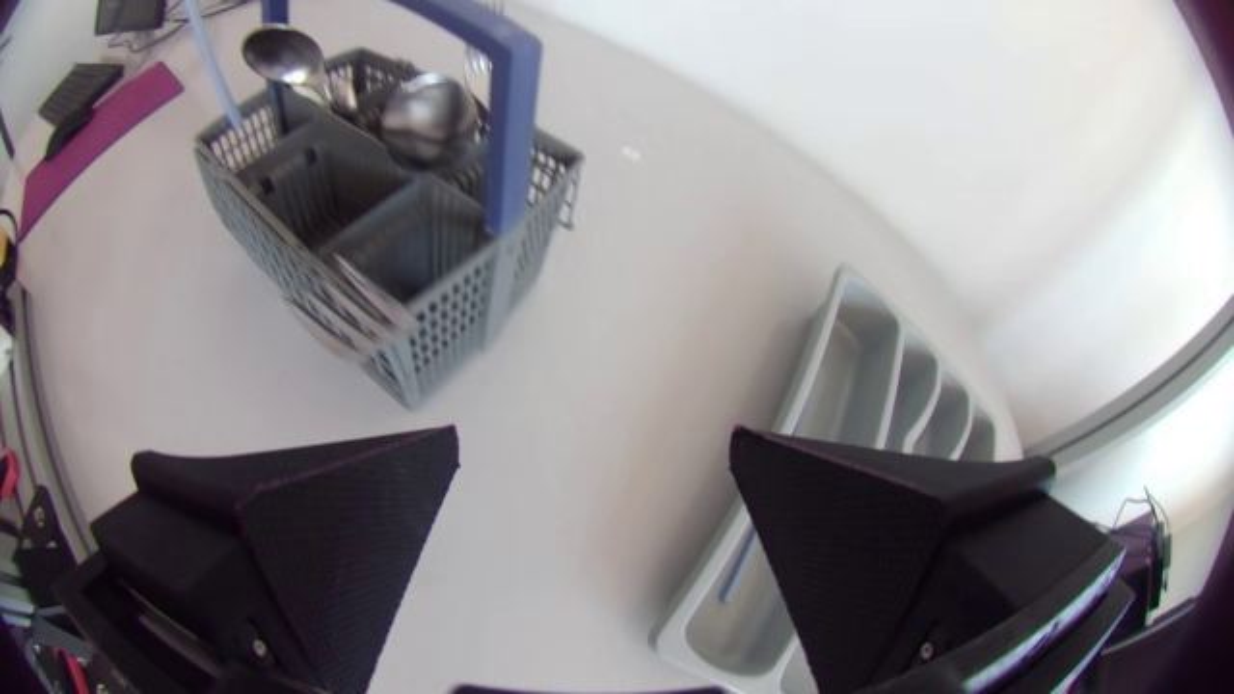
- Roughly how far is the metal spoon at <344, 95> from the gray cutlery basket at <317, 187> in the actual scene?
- 7.0 cm
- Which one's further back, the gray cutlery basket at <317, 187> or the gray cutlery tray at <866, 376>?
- the gray cutlery tray
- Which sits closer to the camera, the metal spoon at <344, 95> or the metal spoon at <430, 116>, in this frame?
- the metal spoon at <430, 116>
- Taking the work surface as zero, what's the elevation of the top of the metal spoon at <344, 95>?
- 12.9 cm
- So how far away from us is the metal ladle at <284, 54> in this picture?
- 16.9 cm
